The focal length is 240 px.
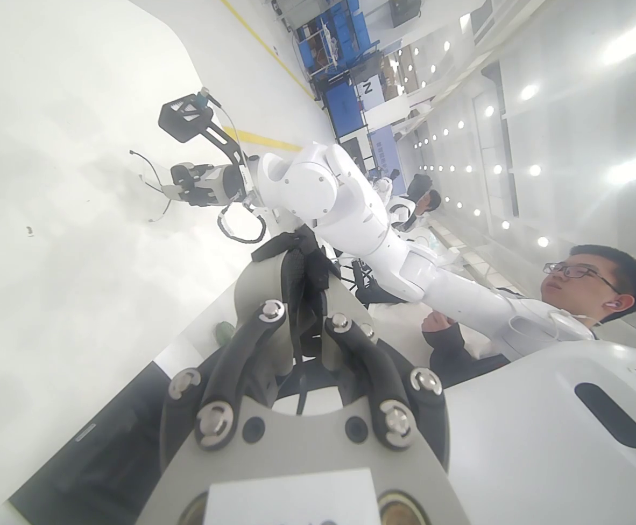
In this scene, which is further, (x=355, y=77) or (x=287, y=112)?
(x=355, y=77)

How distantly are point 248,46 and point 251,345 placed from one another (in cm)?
382.9

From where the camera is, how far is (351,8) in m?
4.299

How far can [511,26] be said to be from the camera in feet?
13.214

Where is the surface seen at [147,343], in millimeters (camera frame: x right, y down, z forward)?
(-248, 117, 343)

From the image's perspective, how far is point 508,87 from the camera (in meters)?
4.506

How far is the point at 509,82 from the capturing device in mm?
4481

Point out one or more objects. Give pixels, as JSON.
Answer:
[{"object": "black strip", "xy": [302, 299]}]

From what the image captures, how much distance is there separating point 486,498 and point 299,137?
4221mm

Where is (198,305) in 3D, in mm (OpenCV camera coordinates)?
(-224, 80, 445)

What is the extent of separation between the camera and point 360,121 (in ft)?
17.591

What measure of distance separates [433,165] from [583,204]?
354.5 cm

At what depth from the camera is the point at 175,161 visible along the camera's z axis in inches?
18.84

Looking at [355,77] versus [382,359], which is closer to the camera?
[382,359]

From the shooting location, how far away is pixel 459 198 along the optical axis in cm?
633.4

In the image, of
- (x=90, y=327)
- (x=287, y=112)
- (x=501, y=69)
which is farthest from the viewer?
(x=501, y=69)

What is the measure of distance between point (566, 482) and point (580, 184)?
5319mm

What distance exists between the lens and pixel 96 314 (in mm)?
295
